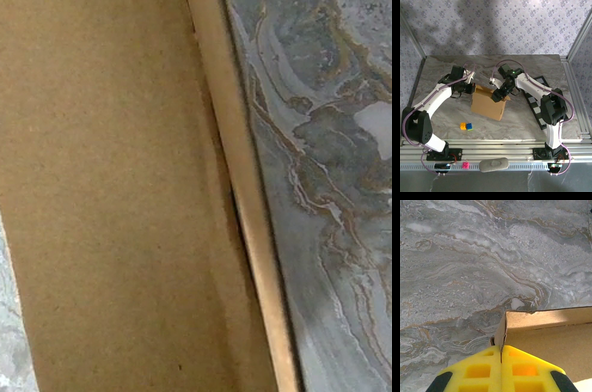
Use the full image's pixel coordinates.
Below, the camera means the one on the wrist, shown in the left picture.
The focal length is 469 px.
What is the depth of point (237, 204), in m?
0.073
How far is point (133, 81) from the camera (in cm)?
7.4
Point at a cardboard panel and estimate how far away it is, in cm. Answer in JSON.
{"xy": [116, 237], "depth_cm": 7.5}
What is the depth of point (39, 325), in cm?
7.6
